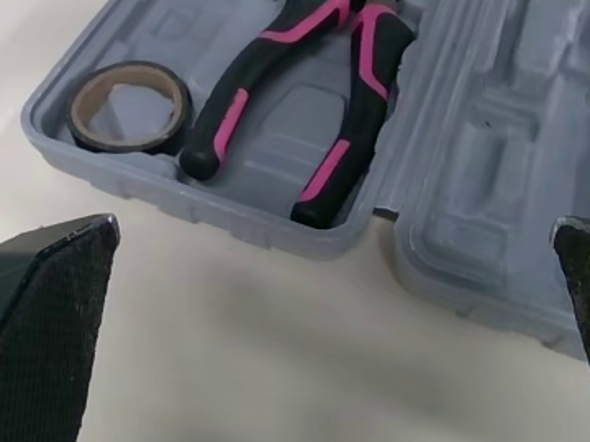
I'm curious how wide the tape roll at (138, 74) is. Approximately 4.2 centimeters.
